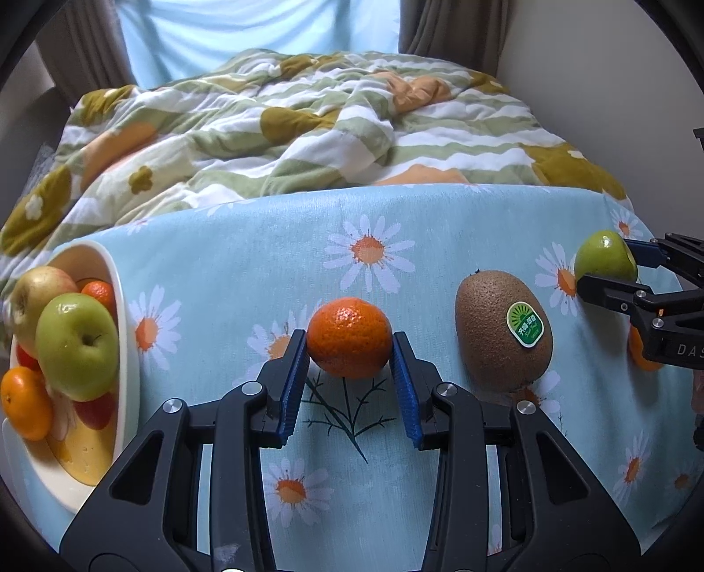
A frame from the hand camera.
Bucketing x into two bins where bin 0 is the right half, which does the part of the white bowl at pixel (125, 352) fall in, column 1 or column 0?
Answer:
column 1
If the white bowl at pixel (125, 352) were dragged vertically to the bottom of the photo, would the bottom-left quarter contain it?
Answer:
yes
